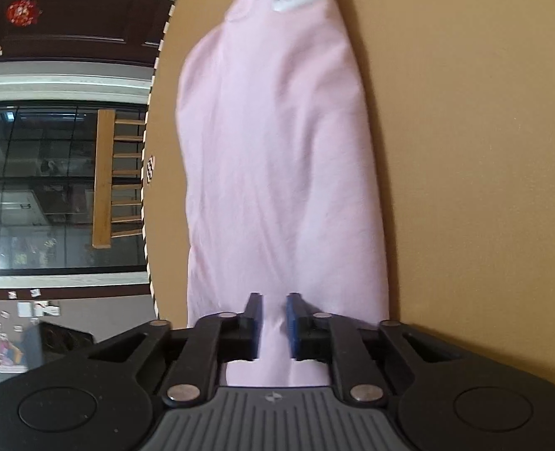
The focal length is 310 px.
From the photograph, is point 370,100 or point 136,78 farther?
point 136,78

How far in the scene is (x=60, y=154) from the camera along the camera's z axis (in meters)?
2.00

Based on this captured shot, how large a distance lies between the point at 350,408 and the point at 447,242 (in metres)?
0.09

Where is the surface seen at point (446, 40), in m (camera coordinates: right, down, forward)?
(0.074, -0.082, 0.107)

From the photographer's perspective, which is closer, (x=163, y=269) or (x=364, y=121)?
(x=364, y=121)

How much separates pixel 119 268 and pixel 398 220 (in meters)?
1.87

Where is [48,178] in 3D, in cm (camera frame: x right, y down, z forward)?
(-176.1, -38.2, 195.3)

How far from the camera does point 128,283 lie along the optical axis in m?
1.67

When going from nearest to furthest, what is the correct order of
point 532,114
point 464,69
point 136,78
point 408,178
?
point 532,114, point 464,69, point 408,178, point 136,78

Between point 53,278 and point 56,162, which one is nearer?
point 53,278

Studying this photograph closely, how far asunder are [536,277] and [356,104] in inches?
4.43

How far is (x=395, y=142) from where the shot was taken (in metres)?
0.14

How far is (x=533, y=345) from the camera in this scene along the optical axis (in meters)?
0.08

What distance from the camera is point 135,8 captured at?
1.52 metres

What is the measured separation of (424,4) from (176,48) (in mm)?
504

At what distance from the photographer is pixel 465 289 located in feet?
0.35

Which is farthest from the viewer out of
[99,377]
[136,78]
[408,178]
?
[136,78]

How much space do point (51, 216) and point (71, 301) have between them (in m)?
0.82

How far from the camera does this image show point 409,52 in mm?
125

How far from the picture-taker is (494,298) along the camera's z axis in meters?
0.10

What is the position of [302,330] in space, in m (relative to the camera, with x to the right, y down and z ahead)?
(0.008, 0.034, 0.100)

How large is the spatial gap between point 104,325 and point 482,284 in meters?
1.88

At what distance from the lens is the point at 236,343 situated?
95 mm
